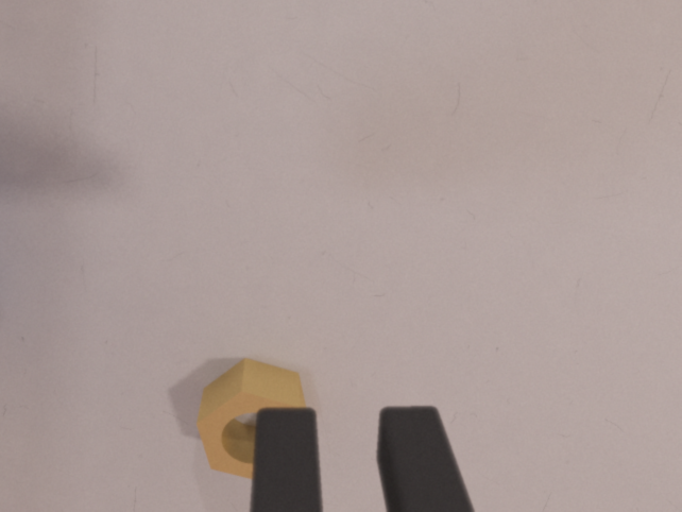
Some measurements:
In the wrist view, how should the gripper be shifted to sit in line with point 210,489? (in centimetres) left by 4.4 cm / down by 12.9 cm
Should the jaws be shifted right to match up with the nut? no
remaining TCP advance to the nut? (in centimetres) 9.0 cm
